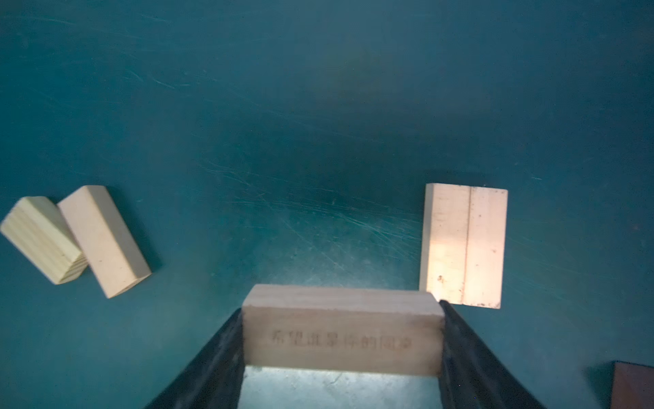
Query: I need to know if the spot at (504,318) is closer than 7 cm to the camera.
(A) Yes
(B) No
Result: (B)
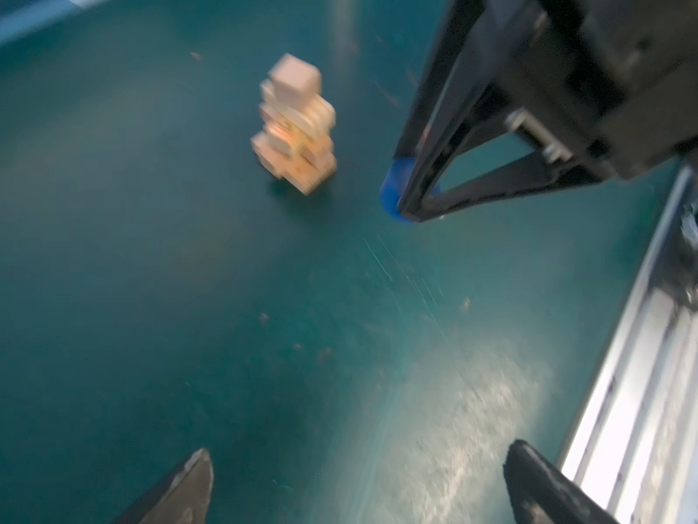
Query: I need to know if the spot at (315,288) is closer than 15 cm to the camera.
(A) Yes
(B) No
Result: (B)
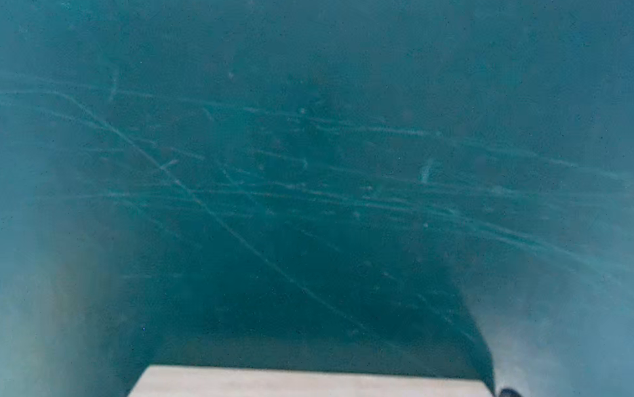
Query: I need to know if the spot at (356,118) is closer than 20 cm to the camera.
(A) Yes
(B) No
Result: (A)
